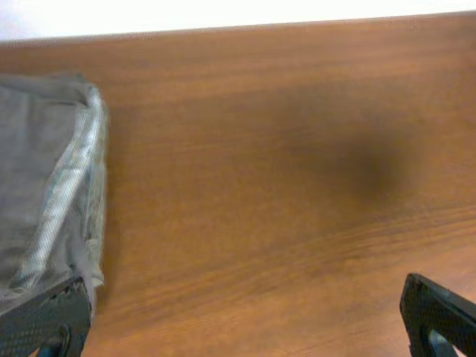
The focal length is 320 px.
> Find: distance between gripper tips and the grey garment at x=19, y=129.
about 33.0 centimetres
